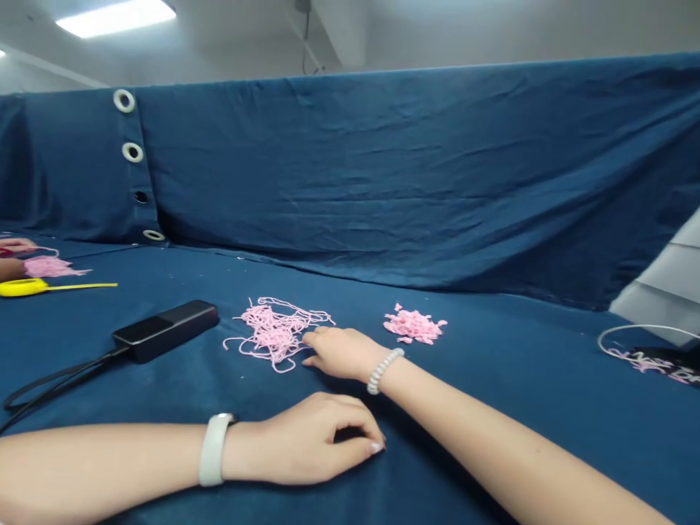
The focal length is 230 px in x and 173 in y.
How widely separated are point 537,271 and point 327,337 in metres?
0.670

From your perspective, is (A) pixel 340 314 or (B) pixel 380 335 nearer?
(B) pixel 380 335

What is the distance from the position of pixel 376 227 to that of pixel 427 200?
16.0 centimetres

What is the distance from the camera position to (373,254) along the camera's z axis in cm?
71.8

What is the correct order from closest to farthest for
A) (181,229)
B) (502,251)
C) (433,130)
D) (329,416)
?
(329,416) < (433,130) < (502,251) < (181,229)

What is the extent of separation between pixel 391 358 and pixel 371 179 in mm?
558

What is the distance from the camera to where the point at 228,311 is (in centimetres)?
44.7

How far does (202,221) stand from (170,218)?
0.146 meters

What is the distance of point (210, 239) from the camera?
31.81 inches

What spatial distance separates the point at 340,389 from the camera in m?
0.296

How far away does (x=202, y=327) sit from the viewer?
0.367 meters

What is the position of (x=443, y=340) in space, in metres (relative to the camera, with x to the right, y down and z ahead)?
(0.172, 0.193, 0.444)

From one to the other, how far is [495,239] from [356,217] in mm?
371

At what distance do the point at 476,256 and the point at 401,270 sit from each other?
7.80 inches

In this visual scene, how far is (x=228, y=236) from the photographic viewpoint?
30.72 inches

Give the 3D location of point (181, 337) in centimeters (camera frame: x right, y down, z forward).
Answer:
(-25.9, 15.4, 33.2)

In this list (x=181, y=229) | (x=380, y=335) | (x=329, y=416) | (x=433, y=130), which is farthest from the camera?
(x=181, y=229)

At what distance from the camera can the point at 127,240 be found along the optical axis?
82.3 cm

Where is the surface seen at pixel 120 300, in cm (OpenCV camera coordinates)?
(-47.9, 10.6, 43.8)

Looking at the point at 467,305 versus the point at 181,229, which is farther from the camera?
the point at 181,229

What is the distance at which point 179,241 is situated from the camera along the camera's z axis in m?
0.852

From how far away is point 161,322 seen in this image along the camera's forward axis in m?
0.321

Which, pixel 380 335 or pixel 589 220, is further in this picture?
pixel 589 220
